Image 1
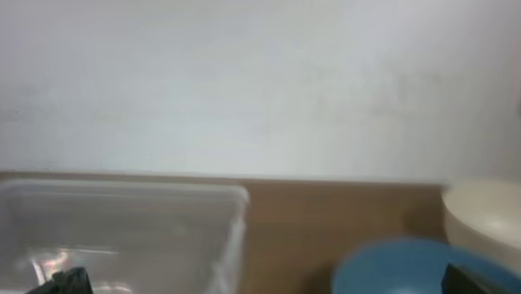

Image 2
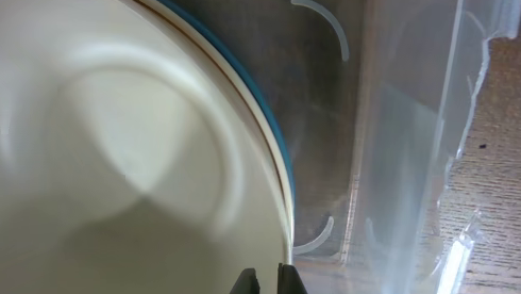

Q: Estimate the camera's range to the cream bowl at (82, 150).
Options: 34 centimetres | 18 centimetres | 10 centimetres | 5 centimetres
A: 18 centimetres
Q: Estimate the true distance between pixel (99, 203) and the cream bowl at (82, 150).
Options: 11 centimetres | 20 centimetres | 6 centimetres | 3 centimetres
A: 3 centimetres
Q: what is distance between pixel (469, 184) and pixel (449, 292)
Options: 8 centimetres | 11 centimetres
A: 8 centimetres
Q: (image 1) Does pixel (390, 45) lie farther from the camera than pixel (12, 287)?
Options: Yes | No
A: Yes
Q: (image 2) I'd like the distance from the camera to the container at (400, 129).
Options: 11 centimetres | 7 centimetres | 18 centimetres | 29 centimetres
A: 18 centimetres
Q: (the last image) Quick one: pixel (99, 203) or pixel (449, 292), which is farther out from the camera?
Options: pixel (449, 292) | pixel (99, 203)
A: pixel (449, 292)
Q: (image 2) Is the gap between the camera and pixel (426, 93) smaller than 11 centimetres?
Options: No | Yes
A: No
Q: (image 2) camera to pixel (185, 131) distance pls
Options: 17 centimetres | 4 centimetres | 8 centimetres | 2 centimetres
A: 17 centimetres
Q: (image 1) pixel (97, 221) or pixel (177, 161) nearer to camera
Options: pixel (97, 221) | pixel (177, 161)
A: pixel (97, 221)
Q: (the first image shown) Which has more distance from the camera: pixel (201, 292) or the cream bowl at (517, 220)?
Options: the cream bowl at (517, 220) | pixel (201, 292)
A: the cream bowl at (517, 220)
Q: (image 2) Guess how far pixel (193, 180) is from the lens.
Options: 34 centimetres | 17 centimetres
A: 17 centimetres
